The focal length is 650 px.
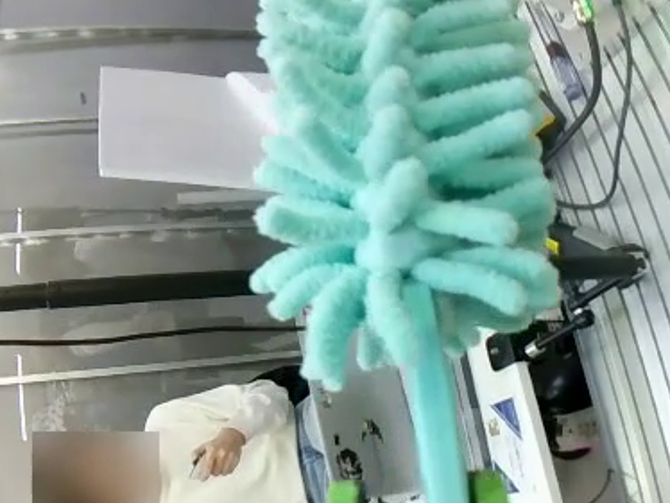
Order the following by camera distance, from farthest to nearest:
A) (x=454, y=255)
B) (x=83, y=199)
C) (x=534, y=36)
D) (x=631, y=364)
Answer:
1. (x=83, y=199)
2. (x=534, y=36)
3. (x=631, y=364)
4. (x=454, y=255)

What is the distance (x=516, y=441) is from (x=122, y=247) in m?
2.46

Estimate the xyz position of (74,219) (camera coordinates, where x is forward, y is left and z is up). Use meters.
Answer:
(2.838, 1.193, 0.168)

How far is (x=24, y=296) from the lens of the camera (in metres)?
0.38

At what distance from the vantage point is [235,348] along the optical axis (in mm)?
2714

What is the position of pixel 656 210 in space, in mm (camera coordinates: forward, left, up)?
(557, -297, 44)

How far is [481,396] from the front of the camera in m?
0.74

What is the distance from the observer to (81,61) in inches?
121.33

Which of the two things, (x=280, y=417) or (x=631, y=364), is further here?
(x=280, y=417)

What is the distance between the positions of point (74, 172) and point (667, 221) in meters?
2.83

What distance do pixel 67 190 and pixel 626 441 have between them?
279.8 centimetres

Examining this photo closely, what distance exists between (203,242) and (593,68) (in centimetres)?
245.1

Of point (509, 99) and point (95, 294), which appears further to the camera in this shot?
point (95, 294)

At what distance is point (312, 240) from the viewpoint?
14.5 centimetres

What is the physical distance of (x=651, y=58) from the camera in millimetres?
551

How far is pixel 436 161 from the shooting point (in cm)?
13.4

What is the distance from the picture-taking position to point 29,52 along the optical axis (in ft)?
9.93

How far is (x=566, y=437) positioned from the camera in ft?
2.11

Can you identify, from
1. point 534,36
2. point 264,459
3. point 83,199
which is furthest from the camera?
point 83,199

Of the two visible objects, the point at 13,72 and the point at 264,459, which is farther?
the point at 13,72

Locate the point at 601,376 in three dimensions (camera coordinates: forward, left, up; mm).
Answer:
(615, -269, -124)

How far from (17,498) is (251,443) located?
64.61 inches

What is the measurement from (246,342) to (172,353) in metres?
0.32
